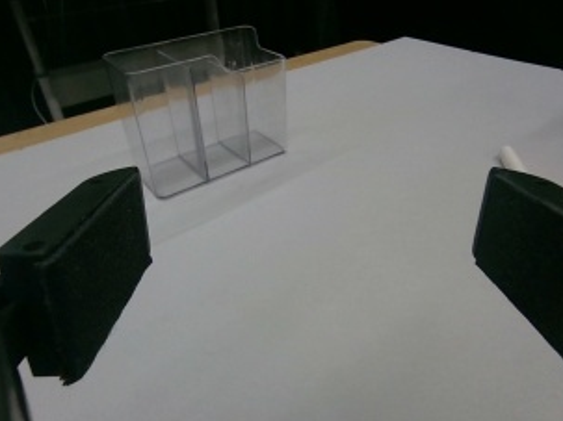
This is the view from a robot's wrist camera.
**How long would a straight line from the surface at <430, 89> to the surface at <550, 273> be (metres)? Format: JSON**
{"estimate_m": 0.471}

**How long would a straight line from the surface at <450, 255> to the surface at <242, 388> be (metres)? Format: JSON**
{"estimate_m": 0.156}

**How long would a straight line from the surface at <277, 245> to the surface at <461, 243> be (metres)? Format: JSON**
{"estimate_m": 0.124}

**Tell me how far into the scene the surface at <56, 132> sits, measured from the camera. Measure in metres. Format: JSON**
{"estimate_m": 0.467}

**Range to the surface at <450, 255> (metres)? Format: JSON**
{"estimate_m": 0.262}

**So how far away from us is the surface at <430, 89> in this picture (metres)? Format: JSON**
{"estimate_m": 0.499}

